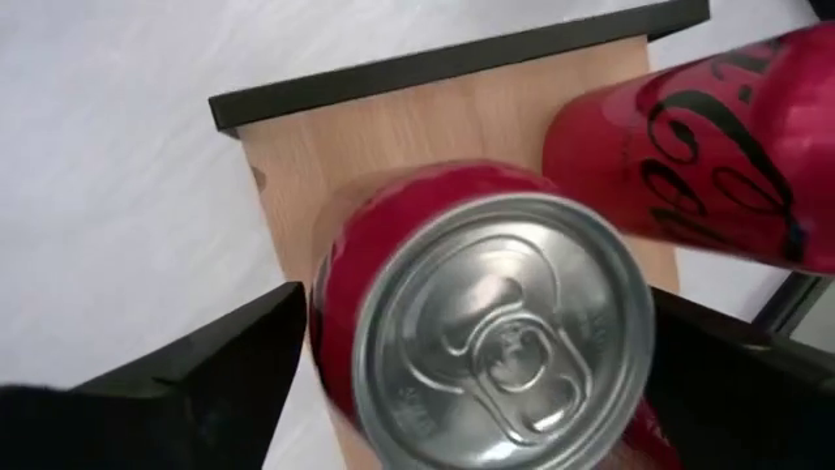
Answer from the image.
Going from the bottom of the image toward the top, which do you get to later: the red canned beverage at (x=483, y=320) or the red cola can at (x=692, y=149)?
the red cola can

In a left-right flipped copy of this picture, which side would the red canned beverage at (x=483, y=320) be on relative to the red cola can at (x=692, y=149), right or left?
right

